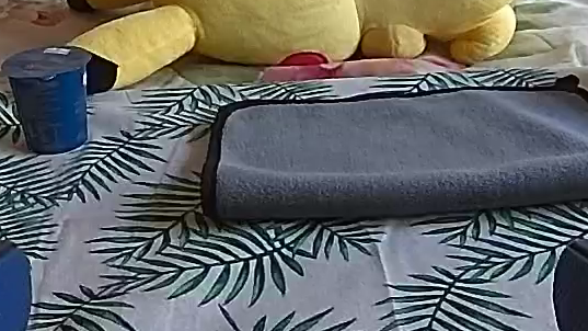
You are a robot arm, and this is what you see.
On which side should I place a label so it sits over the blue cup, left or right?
Left.

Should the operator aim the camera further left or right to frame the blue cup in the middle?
Left.

